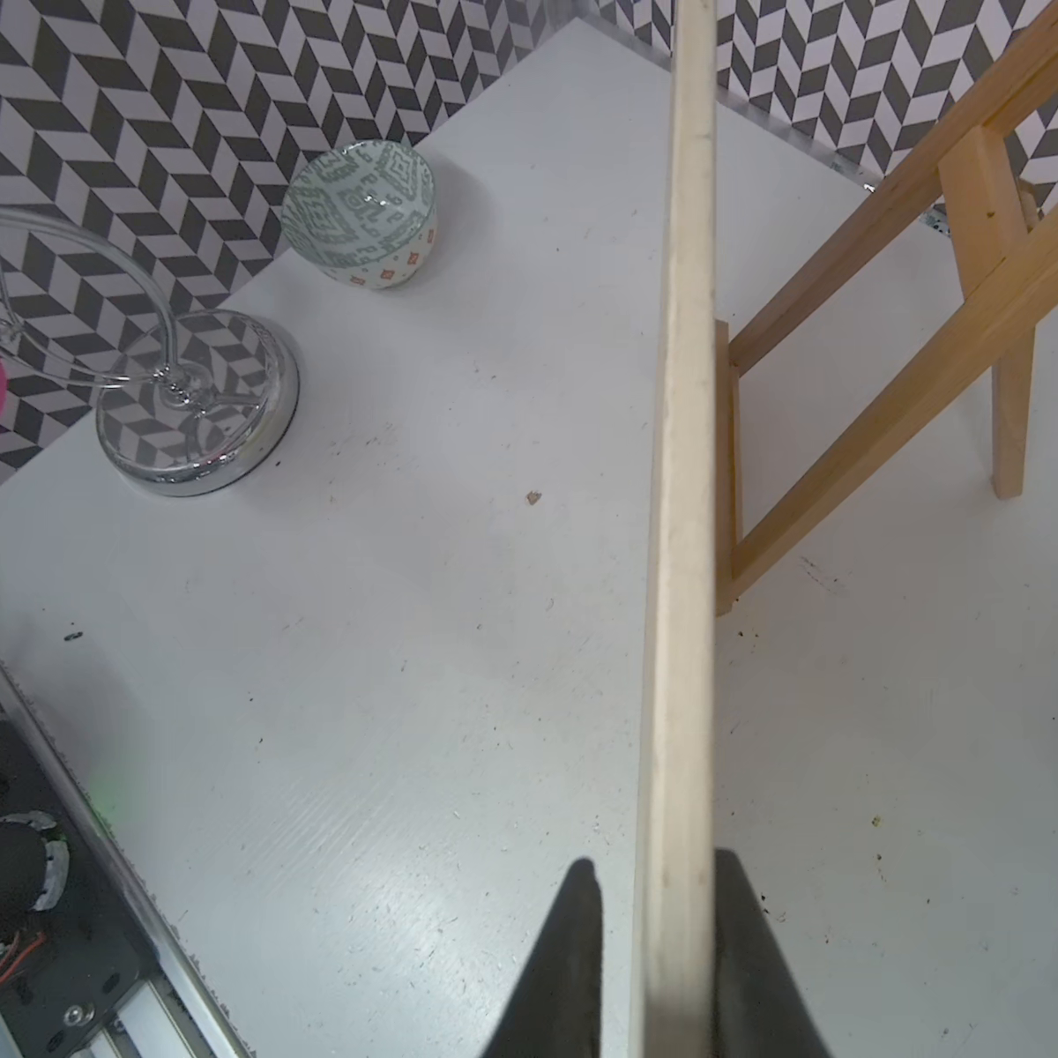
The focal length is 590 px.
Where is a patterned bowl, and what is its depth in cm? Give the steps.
Position in the image: (356, 211)
Edges: (279, 214), (435, 214)
Size in the image = 435 - 279 = 156 px
Real size ≈ 12.9 cm
Distance from the camera = focal length * real size / size in the image = 590 * 12.9 / 156 = 48.8 cm
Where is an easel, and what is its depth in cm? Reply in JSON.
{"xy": [1026, 258], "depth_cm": 18.7}
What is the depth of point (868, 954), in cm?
32.1
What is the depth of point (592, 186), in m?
0.532
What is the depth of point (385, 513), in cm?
42.7
